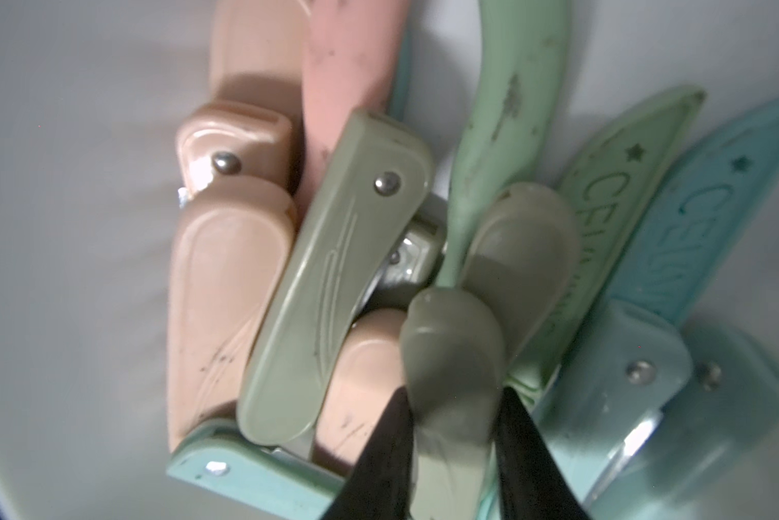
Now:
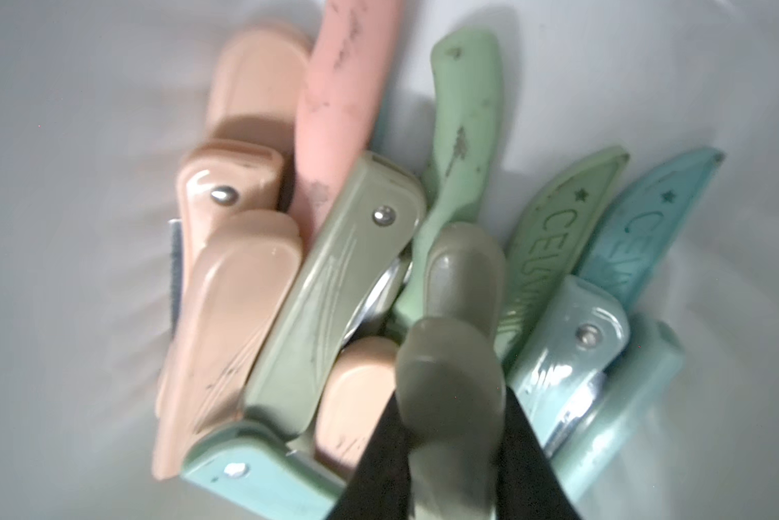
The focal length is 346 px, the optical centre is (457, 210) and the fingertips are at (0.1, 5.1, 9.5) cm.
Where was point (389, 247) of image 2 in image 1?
[394, 222]
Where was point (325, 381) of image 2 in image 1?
[332, 370]
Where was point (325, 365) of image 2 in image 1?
[330, 357]
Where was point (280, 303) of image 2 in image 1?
[273, 287]
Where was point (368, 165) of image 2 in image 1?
[366, 122]
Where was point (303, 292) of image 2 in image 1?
[300, 275]
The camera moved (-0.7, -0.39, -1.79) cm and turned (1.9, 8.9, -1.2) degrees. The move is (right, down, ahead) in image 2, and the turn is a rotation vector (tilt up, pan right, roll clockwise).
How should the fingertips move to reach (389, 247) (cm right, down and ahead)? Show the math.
In image 1: (394, 222)
Lens distortion: small
Corrected for the turn = (394, 222) rotated by (-1.9, -8.9, 1.2) degrees = (336, 232)
Shift in x = 336 − 389 = -53 px
Pixels from centre = 336 − 457 = -121 px
Depth = (focal length × move right − pixels from centre × move ahead) ÷ shift = (346 × (-0.7) − (-121) × (-1.79)) ÷ (-53) = (-242.2 − 216.59) ÷ (-53) = -458.79 ÷ (-53) = 8.7 cm
Right of the camera = (x − centre x) × depth ÷ focal length = (389 − 457) × 8.7 ÷ 346 = -1.7 cm
Down from the camera = (y − centre y) × depth ÷ focal length = (247 − 210) × 8.7 ÷ 346 = 0.9 cm
Offset = (right, down, depth) − fingertips = (-1.7, 0.9, 8.7) − (0.1, 5.1, 9.5) = (-1.8, -4.2, -0.8) cm
Between the fingers? no
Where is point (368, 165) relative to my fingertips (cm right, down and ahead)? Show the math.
In image 1: (366, 122)
Lens distortion: small
Corrected for the turn = (366, 122) rotated by (-1.9, -8.9, 1.2) degrees = (309, 127)
Shift in x = 309 − 368 = -59 px
Pixels from centre = 309 − 457 = -148 px
Depth = (focal length × move right − pixels from centre × move ahead) ÷ shift = (346 × (-0.7) − (-148) × (-1.79)) ÷ (-59) = (-242.2 − 264.92) ÷ (-59) = -507.12 ÷ (-59) = 8.6 cm
Right of the camera = (x − centre x) × depth ÷ focal length = (368 − 457) × 8.6 ÷ 346 = -2.2 cm
Down from the camera = (y − centre y) × depth ÷ focal length = (165 − 210) × 8.6 ÷ 346 = -1.1 cm
Offset = (right, down, depth) − fingertips = (-2.2, -1.1, 8.6) − (0.1, 5.1, 9.5) = (-2.3, -6.2, -0.9) cm
Between the fingers? no
